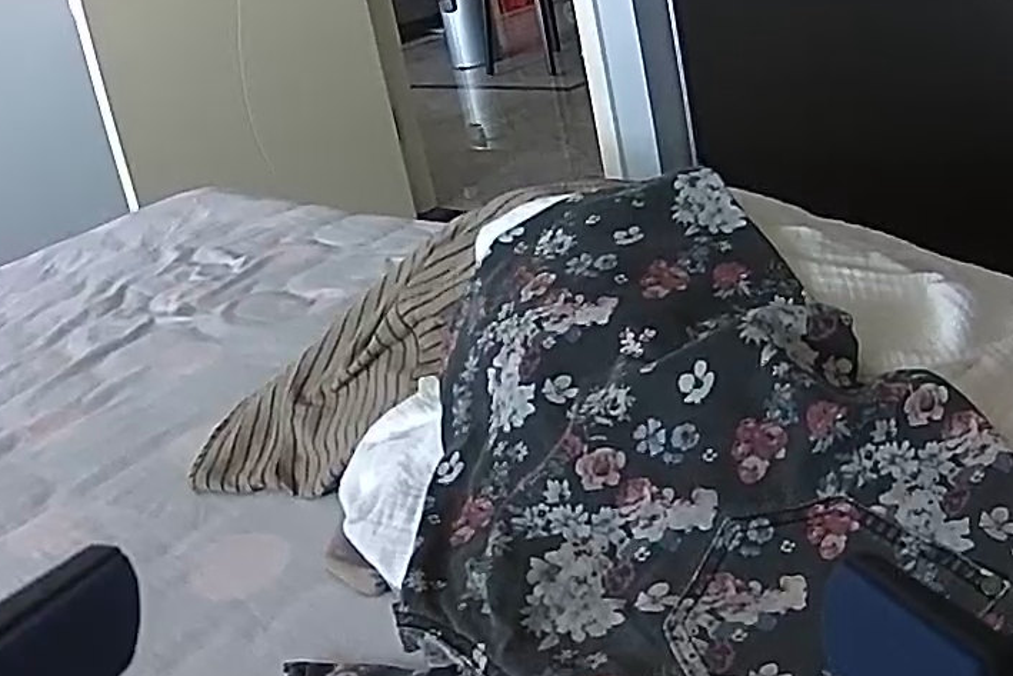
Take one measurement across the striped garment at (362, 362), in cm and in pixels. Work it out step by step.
True span: about 29.9 cm
Edges: (243, 494), (519, 190)
Span in pixels = sqrt((519 - 243)^2 + (494 - 190)^2) = 411 px
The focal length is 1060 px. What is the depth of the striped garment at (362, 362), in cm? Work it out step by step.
Distance from the camera = focal length * true span / span in pixels = 1060 * 29.9 / 411 = 77.1 cm
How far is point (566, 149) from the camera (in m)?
3.73
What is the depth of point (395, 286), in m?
0.79
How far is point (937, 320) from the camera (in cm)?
53.6
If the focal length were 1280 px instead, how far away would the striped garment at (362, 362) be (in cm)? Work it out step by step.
Distance from the camera = focal length * true span / span in pixels = 1280 * 29.9 / 411 = 93.1 cm
